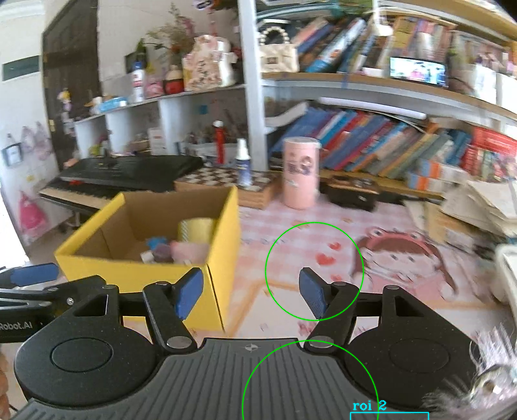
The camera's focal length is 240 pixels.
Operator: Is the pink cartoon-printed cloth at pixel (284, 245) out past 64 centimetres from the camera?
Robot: no
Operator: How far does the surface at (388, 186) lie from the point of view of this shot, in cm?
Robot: approx. 57.6 centimetres
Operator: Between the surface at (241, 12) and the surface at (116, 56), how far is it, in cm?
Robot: approx. 100.9 centimetres
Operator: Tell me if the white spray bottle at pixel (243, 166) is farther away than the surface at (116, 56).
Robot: no
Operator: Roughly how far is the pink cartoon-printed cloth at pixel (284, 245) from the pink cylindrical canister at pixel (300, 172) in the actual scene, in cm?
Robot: approx. 17.6 centimetres
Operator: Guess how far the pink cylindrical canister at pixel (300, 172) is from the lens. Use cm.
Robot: approx. 52.6 centimetres
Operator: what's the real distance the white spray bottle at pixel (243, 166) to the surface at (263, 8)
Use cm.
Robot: approx. 47.0 centimetres
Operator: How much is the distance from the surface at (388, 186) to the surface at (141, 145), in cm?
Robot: approx. 104.4 centimetres
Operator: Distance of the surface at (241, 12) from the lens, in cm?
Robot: approx. 48.2 centimetres
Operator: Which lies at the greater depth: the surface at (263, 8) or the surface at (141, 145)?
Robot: the surface at (141, 145)
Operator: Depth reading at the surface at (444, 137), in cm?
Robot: approx. 49.1 centimetres
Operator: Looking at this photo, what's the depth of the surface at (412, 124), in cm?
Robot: approx. 52.3 centimetres
